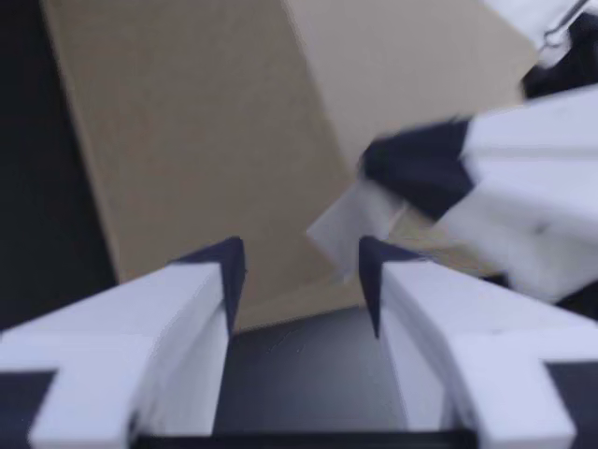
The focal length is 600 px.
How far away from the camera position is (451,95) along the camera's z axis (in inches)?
11.09

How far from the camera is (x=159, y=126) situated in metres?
0.217

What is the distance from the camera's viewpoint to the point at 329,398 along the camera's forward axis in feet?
1.072

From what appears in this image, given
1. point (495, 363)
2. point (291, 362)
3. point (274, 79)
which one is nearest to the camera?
point (495, 363)

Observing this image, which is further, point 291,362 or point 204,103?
point 291,362

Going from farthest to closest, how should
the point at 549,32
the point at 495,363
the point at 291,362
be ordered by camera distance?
the point at 549,32 → the point at 291,362 → the point at 495,363

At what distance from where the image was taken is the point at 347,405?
0.336 m

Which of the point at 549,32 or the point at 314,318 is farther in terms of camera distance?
the point at 549,32

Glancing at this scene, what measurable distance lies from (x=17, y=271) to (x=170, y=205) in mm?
57

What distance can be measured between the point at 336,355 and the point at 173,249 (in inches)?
6.26

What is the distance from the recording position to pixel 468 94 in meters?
0.304

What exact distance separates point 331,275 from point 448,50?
173 millimetres

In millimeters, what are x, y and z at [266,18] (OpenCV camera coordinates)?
(-16, -64, 188)

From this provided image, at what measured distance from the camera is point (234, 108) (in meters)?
0.197

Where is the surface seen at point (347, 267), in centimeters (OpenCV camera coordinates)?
(0.9, 1.3, 17.4)

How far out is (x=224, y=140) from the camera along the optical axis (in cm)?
20.0

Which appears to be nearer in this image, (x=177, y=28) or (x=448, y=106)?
(x=177, y=28)

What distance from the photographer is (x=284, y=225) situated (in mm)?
189

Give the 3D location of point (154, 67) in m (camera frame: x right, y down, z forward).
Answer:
(-0.059, -0.056, 0.217)

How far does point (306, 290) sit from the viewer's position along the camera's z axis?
192 mm

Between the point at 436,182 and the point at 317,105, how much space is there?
0.053m

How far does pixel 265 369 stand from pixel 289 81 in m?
0.165

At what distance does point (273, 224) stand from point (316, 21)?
6.7cm
